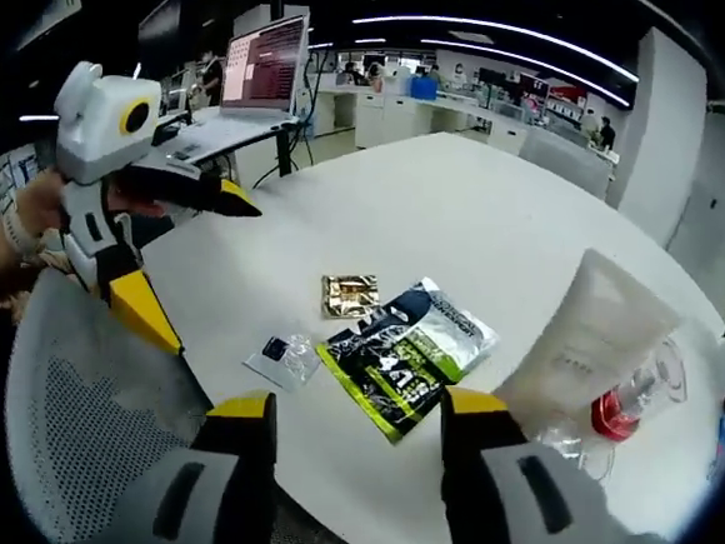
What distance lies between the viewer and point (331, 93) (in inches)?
116.34

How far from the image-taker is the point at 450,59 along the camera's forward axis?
3.813 meters

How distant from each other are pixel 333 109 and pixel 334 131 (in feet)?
1.115

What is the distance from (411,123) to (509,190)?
2177 mm

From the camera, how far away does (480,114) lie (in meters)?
1.941

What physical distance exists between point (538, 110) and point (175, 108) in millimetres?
4755

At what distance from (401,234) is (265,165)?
191.1 centimetres

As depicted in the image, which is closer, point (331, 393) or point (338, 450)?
point (338, 450)

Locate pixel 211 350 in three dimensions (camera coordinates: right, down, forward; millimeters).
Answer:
(-154, 80, 229)

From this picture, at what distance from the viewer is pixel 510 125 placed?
171.7 cm

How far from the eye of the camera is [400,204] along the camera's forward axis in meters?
0.457

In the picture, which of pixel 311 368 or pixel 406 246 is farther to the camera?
pixel 406 246

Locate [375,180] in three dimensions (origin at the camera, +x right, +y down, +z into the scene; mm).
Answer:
(28, -192, 530)

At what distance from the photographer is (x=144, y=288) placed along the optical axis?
0.320 feet

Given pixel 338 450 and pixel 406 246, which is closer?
pixel 338 450

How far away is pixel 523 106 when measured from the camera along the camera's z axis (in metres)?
2.267

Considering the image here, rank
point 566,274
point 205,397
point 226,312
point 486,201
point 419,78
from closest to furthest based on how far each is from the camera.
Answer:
point 205,397
point 226,312
point 566,274
point 486,201
point 419,78

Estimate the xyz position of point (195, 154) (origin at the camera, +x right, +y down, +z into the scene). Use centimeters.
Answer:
(-27.4, -19.5, 33.9)

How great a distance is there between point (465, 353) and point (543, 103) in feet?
15.837

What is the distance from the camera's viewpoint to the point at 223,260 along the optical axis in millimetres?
331

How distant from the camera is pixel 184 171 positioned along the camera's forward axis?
0.173m

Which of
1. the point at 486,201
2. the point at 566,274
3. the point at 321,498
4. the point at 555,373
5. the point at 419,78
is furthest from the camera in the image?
the point at 419,78

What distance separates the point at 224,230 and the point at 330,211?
181mm
